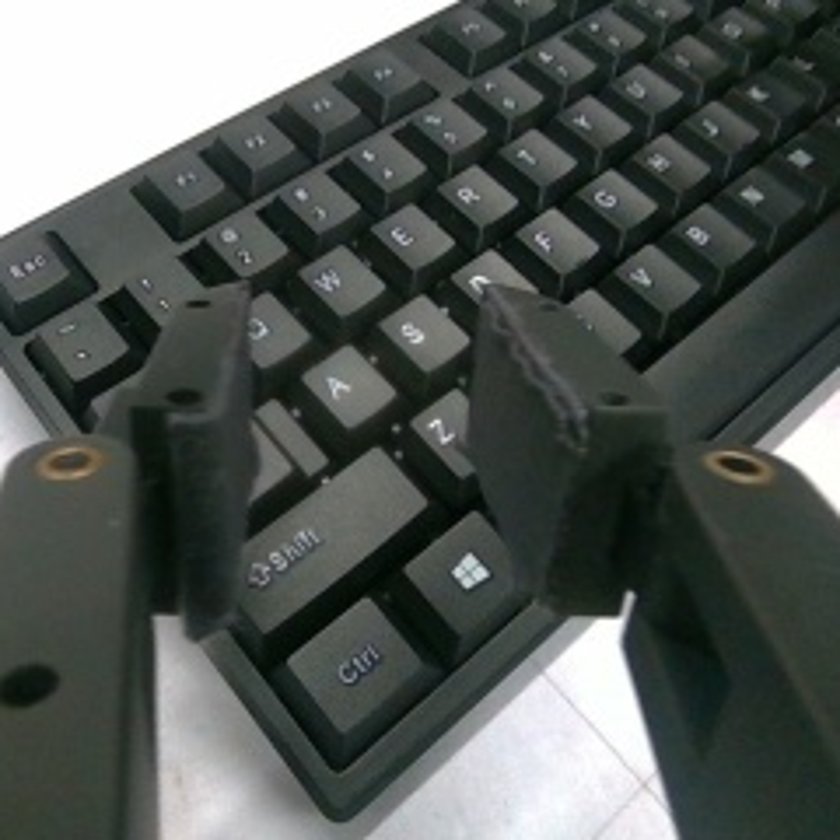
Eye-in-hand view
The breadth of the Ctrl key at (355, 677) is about 0.020 metres.
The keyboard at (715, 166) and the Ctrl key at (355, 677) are 0.140 metres apart.
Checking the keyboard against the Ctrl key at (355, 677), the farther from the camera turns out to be the keyboard.
